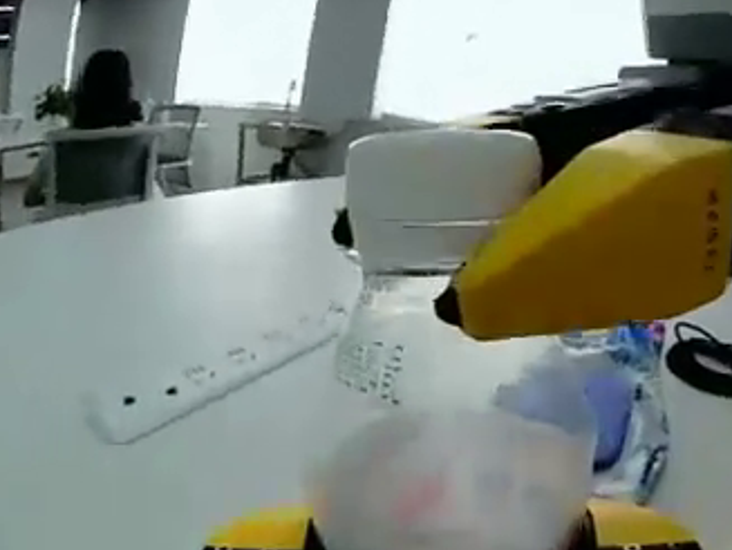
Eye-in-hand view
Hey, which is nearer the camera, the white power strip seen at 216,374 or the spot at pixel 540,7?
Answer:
the white power strip seen at 216,374
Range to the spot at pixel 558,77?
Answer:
around 220.5 centimeters
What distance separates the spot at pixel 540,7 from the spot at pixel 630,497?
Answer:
around 263.5 centimeters
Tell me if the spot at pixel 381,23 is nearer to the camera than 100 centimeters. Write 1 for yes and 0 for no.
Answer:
0
